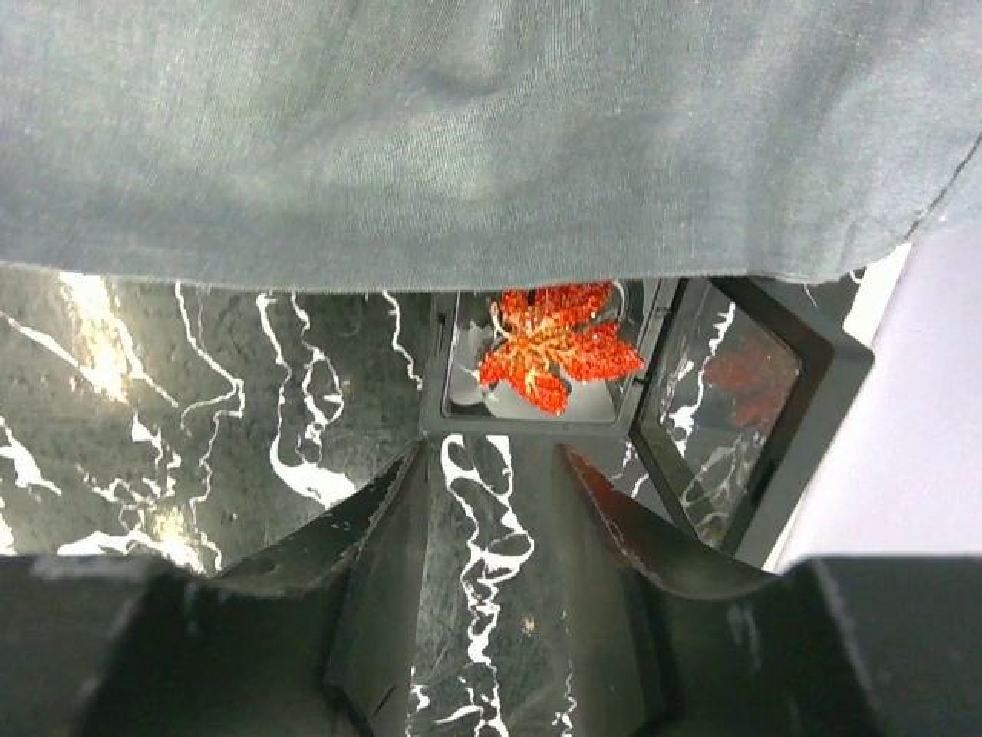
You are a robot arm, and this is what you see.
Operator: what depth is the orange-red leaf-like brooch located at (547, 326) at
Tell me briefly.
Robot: About 166 mm.
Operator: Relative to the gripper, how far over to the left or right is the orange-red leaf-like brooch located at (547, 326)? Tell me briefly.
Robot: Just about 16 mm right.
